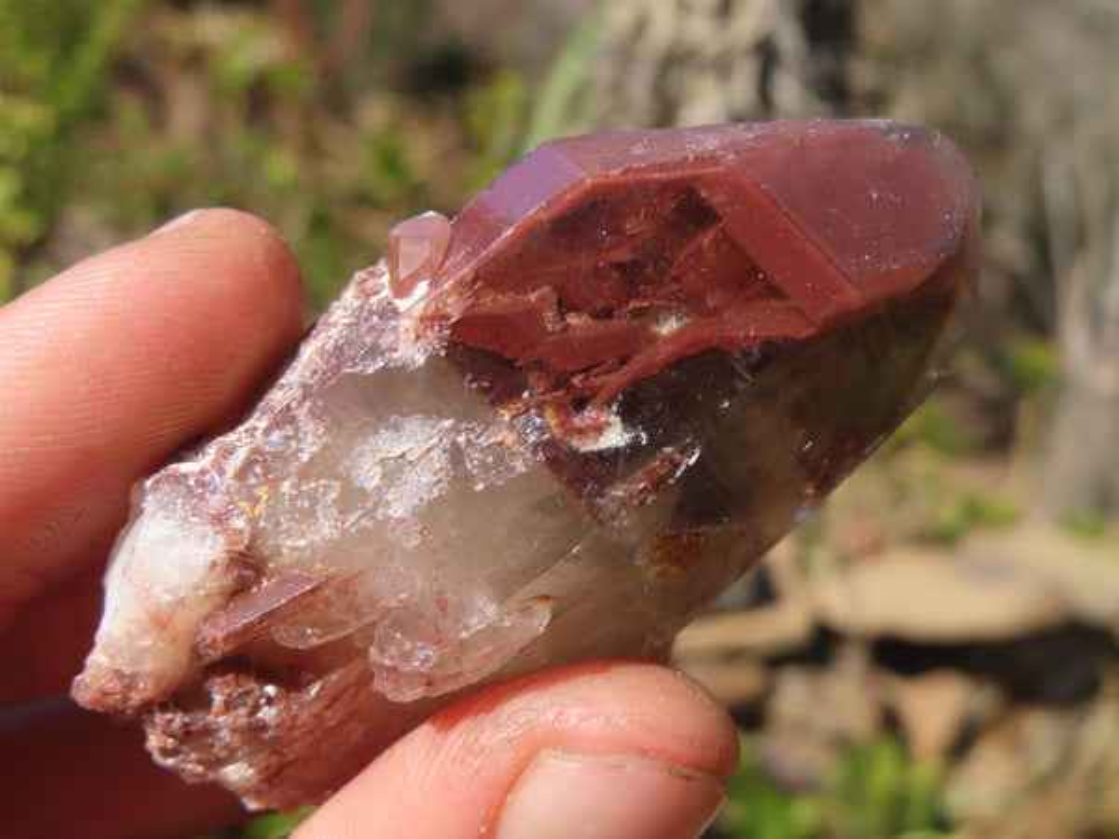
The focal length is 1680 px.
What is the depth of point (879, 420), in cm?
11.6
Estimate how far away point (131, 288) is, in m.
0.121
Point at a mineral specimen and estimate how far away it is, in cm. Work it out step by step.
Location: (530, 435)
Opposite edges: (112, 711), (963, 159)
Span in pixels = √((963 − 112)² + (711 − 159)²) = 1014 px
Actual span ≈ 6.7 cm
Distance = focal length × actual span / span in pixels = 1680 × 6.7 / 1014 = 11.1 cm
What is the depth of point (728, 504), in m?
0.114
